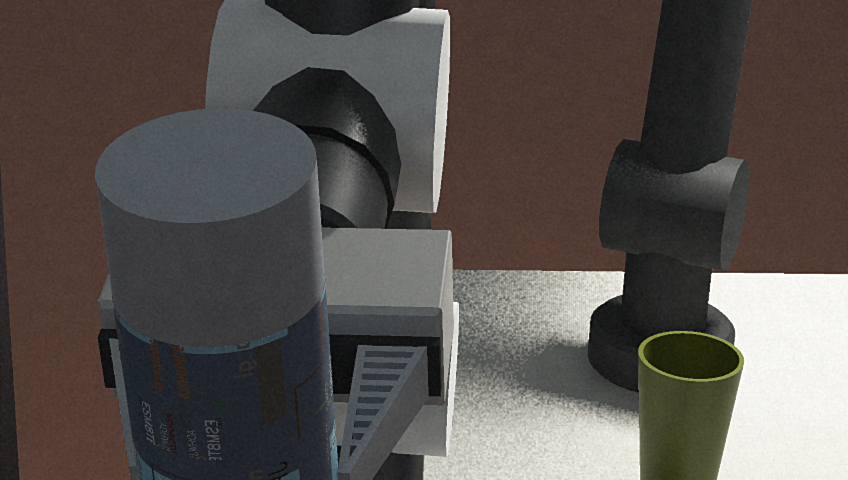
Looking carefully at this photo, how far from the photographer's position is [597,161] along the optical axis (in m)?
3.807

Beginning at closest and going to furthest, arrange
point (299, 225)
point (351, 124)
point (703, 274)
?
point (299, 225) < point (351, 124) < point (703, 274)

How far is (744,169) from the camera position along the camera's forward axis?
4.392ft

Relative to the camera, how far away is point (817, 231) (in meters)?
3.539

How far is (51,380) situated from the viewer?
115.45 inches

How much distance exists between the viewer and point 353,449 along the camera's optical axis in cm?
58.9

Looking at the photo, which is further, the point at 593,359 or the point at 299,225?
the point at 593,359

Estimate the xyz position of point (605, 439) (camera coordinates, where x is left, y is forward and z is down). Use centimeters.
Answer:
(-12.3, 130.5, 13.5)

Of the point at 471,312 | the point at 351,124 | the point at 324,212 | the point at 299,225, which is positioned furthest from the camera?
the point at 471,312

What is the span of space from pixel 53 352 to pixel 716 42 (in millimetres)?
1906

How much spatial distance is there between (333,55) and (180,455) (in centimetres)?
24.3

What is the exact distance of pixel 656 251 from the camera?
4.383ft

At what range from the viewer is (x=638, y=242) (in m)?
1.333

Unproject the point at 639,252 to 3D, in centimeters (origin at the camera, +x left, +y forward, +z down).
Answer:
(-15.1, 134.6, 0.9)

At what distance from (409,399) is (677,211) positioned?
2.360 ft

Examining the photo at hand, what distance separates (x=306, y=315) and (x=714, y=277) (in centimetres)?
104.5

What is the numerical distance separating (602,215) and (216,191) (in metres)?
0.841

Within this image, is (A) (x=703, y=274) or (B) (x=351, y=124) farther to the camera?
(A) (x=703, y=274)

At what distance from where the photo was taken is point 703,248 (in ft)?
4.315

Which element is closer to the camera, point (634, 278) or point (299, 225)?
point (299, 225)

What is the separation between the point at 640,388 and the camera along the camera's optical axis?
1202mm

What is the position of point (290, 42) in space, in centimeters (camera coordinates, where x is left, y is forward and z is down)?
(5.2, 74.7, -7.7)

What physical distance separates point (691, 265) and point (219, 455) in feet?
2.753
